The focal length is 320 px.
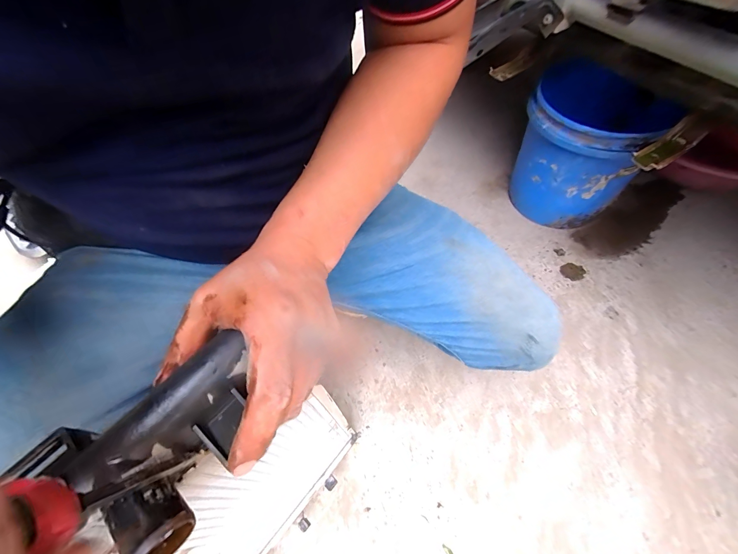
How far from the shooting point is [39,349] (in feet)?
0.816

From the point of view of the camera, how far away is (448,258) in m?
0.405

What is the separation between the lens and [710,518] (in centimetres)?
47.9

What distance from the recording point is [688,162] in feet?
2.526

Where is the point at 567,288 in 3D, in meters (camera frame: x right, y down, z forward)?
(0.431, 0.026, 0.697)

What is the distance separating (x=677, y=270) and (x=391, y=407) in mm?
685

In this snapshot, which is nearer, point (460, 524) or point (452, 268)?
point (452, 268)

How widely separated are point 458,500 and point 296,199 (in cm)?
53.8

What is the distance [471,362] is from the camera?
1.473 feet

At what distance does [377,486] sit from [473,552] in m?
0.166

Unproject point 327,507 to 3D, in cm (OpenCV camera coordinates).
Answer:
(-6.8, 37.9, 53.0)

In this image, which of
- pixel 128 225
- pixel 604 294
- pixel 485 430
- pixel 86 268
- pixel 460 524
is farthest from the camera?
pixel 604 294

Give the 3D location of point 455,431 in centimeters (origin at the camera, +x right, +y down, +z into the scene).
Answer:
(15.5, 27.4, 57.1)

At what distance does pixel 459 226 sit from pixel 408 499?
445 millimetres

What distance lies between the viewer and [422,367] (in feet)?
2.081

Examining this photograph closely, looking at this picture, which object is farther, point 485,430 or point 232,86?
point 485,430

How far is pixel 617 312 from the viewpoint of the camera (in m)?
0.656

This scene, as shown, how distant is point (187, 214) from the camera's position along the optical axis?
0.855 ft

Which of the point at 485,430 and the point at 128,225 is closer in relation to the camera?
the point at 128,225

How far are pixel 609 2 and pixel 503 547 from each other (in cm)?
77.7

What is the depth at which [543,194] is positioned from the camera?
0.721m

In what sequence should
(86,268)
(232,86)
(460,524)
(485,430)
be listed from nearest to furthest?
(232,86)
(86,268)
(460,524)
(485,430)

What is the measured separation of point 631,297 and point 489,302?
482mm
